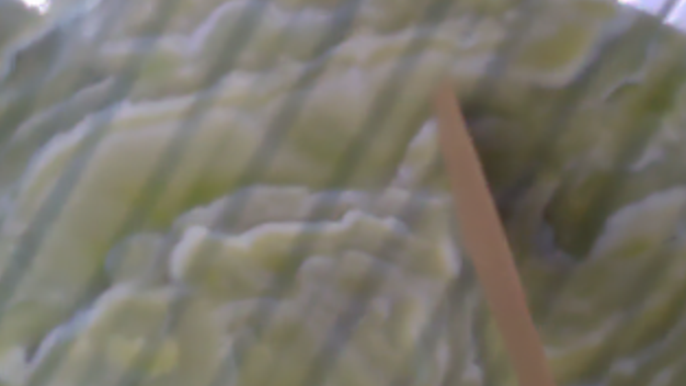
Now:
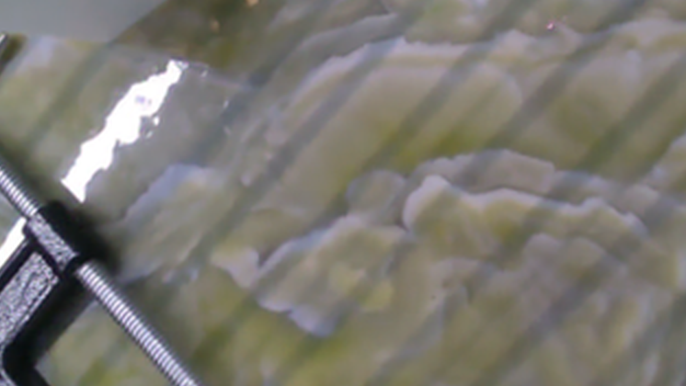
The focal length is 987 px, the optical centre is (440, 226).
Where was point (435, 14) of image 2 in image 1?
[152, 71]
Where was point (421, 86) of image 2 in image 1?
[158, 143]
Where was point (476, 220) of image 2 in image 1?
[245, 259]
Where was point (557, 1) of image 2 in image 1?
[270, 36]
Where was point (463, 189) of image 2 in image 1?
[225, 233]
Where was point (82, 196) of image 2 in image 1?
out of view
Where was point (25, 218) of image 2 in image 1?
out of view
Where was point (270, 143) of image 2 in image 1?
[12, 235]
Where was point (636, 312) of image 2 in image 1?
[415, 306]
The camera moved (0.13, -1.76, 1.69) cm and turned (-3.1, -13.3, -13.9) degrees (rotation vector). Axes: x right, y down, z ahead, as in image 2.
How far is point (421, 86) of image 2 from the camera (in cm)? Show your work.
Same point in image 1: (158, 143)
Lens distortion: small
With the camera's turn undone = (158, 143) rotated by (3.1, 13.3, 13.9) degrees = (425, 57)
Shift in y = 57 - 86 = -29 px
Pixels from centre = 57 - 226 = -169 px
Depth = (focal length * move down - pixels from centre * move ahead) / shift = (987 * (-1.76) - (-169) * 1.69) / (-29) = (-1737.12 - (-285.61)) / (-29) = -1451.51 / (-29) = 50.1 cm
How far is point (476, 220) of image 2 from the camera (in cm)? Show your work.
Same point in image 1: (245, 259)
Lens distortion: small
With the camera's turn undone = (245, 259) rotated by (3.1, 13.3, 13.9) degrees = (479, 186)
Shift in y = 186 - 220 = -34 px
Pixels from centre = 186 - 226 = -40 px
Depth = (focal length * move down - pixels from centre * move ahead) / shift = (987 * (-1.76) - (-40) * 1.69) / (-34) = (-1737.12 - (-67.6)) / (-34) = -1669.52 / (-34) = 49.1 cm
